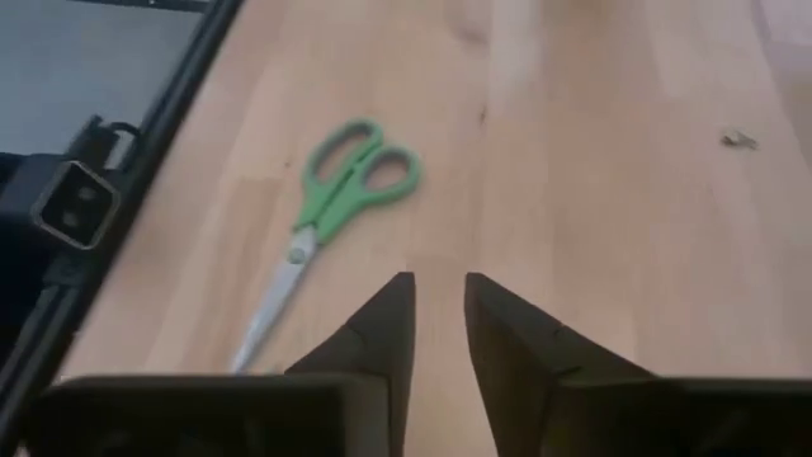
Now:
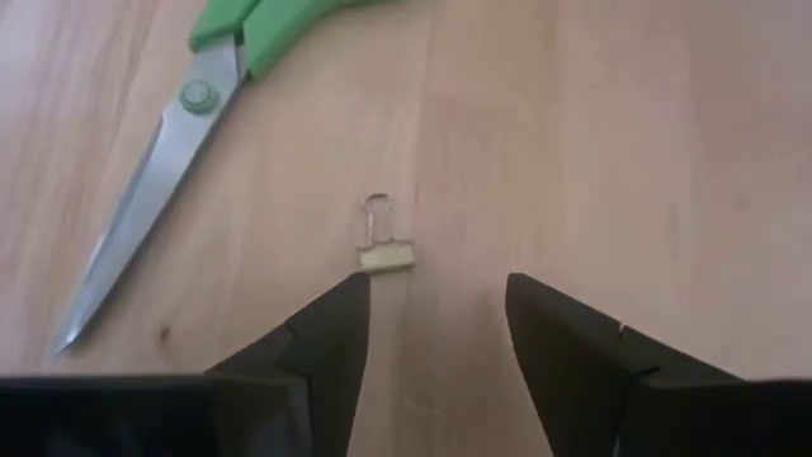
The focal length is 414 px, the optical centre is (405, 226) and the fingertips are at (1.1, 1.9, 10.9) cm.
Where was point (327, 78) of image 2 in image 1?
[358, 245]
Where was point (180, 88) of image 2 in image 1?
[285, 253]
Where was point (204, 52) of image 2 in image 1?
[299, 234]
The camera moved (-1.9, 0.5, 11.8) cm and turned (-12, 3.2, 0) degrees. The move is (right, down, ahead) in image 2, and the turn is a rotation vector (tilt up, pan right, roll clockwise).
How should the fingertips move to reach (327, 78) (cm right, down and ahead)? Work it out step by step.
Same point in image 1: (358, 245)
Lens distortion: small
Without the rotation = (358, 245) rotated by (12, -3.2, 0) degrees = (334, 157)
Parallax in y = 157 - 78 = 79 px
Pixels from centre = 157 - 226 = -69 px
Depth = (focal length * move down - pixels from centre * move ahead) / parallax = (414 * 0.5 - (-69) * 11.8) / 79 = (207 - (-814.2)) / 79 = 1021.2 / 79 = 12.9 cm
Right of the camera = (x - centre x) * depth / focal length = (327 - 405) * 12.9 / 414 = -2.4 cm
Down from the camera = (y - centre y) * depth / focal length = (78 - 226) * 12.9 / 414 = -4.6 cm
From the fingertips = (right, down, depth) - fingertips = (-2.4, -4.6, 12.9) - (1.1, 1.9, 10.9) = (-3.5, -6.5, 2.0) cm
Would closing now pinch that exact spot? no
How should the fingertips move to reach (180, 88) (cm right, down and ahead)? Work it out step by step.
Same point in image 1: (285, 253)
Lens distortion: small
Without the rotation = (285, 253) rotated by (12, -3.2, 0) degrees = (258, 166)
Parallax in x = 258 - 180 = 78 px
Pixels from centre = 258 - 405 = -147 px
Depth = (focal length * move right - pixels from centre * move ahead) / parallax = (414 * (-1.9) - (-147) * 11.8) / 78 = (-786.6 - (-1734.6)) / 78 = 948 / 78 = 12.2 cm
Right of the camera = (x - centre x) * depth / focal length = (180 - 405) * 12.2 / 414 = -6.6 cm
Down from the camera = (y - centre y) * depth / focal length = (88 - 226) * 12.2 / 414 = -4.1 cm
From the fingertips = (right, down, depth) - fingertips = (-6.6, -4.1, 12.2) - (1.1, 1.9, 10.9) = (-7.7, -6.0, 1.3) cm
Would closing now pinch that exact spot? no
